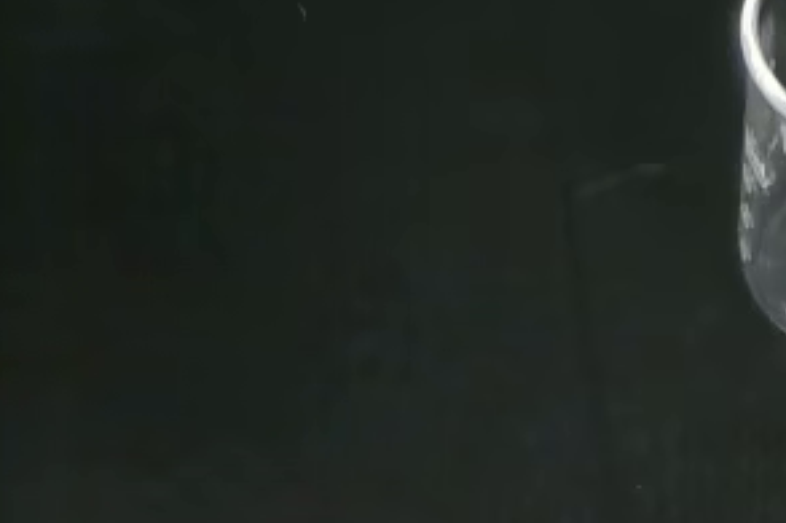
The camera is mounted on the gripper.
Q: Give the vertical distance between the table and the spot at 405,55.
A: 0.0cm.
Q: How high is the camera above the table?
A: 30.0cm.
